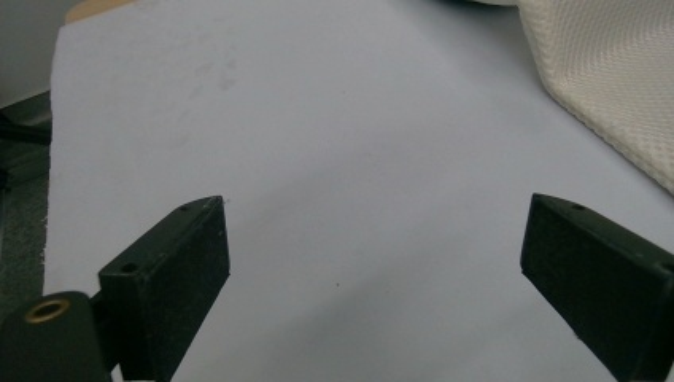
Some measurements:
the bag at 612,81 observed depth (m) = 0.186
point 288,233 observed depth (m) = 0.166
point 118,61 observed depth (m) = 0.280
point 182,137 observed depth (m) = 0.216
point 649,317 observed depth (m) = 0.062
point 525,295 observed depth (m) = 0.135
